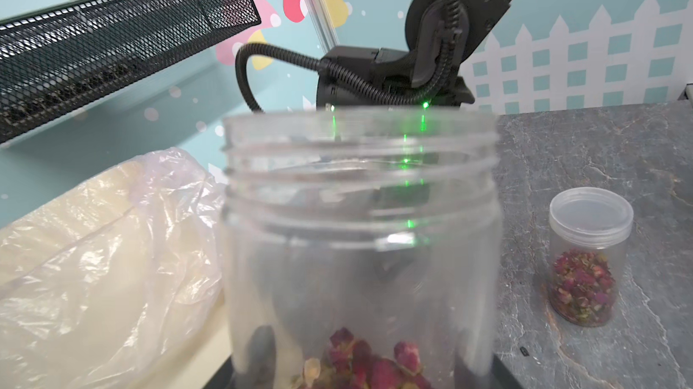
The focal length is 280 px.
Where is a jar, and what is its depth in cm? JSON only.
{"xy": [589, 214], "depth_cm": 23.3}
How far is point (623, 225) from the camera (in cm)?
21.4
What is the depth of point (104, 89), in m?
0.33
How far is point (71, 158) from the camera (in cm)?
43.6
